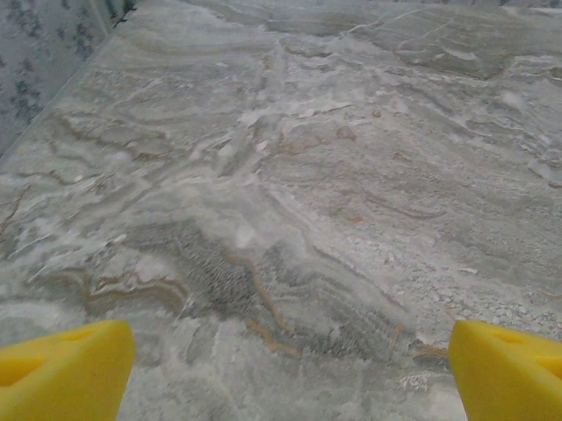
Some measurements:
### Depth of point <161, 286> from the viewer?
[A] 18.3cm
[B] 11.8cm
A

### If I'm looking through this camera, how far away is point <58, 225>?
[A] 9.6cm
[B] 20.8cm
B

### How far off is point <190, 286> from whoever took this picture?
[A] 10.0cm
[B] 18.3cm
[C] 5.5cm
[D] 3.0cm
B

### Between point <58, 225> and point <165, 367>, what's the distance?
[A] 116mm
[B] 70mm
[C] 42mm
A

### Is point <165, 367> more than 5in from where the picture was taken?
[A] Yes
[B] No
A

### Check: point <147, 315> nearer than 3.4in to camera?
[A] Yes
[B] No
B

